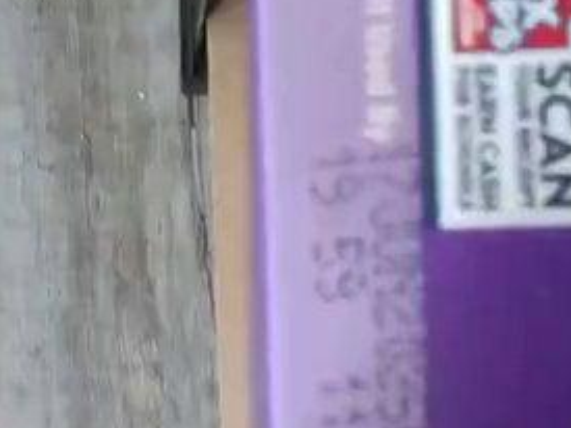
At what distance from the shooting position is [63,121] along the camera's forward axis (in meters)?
0.370

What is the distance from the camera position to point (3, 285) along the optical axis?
0.364 m

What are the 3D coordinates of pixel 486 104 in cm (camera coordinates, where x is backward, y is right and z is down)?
(-10.1, 1.6, -0.9)

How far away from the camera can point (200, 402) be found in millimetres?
368

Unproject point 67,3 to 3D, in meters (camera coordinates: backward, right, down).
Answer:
(-0.372, -0.065, -0.063)

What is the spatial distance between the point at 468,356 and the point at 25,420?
0.922 ft

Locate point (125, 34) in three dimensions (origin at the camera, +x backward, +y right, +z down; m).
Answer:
(-0.373, -0.048, -0.054)

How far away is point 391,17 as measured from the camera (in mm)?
102

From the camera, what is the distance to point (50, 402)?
0.363m

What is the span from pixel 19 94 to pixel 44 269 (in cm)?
5.3

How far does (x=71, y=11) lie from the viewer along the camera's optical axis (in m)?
0.372

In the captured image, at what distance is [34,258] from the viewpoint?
0.366 metres

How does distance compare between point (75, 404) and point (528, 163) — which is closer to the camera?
point (528, 163)

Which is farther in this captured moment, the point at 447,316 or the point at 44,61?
the point at 44,61

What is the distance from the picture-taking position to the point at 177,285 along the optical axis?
1.214ft

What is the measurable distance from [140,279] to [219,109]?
85mm

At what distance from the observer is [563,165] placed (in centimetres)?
10.1

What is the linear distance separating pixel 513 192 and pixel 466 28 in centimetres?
1.4

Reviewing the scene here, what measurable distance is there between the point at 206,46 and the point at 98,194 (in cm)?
7.0

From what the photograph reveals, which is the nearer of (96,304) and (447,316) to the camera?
(447,316)
